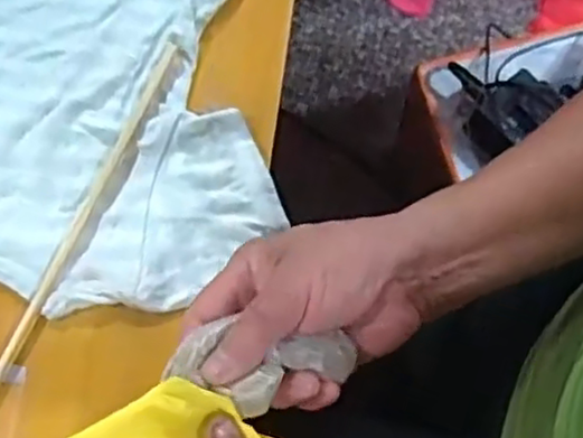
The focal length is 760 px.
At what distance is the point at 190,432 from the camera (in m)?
0.33

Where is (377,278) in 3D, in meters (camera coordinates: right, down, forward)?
(0.039, 0.027, 0.337)

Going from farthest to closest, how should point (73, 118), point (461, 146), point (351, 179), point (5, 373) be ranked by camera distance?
point (351, 179) > point (461, 146) > point (73, 118) > point (5, 373)

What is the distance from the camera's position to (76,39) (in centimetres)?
46.6

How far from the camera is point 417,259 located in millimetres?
341

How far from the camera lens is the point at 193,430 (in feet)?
1.09

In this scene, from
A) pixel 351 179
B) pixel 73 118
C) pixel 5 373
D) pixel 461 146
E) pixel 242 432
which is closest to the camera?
pixel 242 432

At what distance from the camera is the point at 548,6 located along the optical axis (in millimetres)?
1044

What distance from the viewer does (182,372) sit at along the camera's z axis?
34.0 cm

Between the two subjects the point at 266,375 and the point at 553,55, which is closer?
the point at 266,375

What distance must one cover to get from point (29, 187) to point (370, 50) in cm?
67.1

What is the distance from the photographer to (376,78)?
101.6 cm

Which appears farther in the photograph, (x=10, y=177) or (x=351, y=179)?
(x=351, y=179)

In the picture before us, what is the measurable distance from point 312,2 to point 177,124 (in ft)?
2.19

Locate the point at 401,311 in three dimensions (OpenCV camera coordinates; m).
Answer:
(0.050, 0.043, 0.342)

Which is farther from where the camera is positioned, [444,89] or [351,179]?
[351,179]

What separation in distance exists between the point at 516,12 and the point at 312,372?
83.6 centimetres

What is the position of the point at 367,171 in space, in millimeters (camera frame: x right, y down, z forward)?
(103, -61, 1023)

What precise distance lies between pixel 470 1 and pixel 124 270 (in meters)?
0.78

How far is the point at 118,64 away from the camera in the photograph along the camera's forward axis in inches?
18.16

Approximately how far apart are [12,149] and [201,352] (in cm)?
18.4

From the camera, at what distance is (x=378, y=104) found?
3.346 ft

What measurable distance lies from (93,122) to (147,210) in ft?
0.20
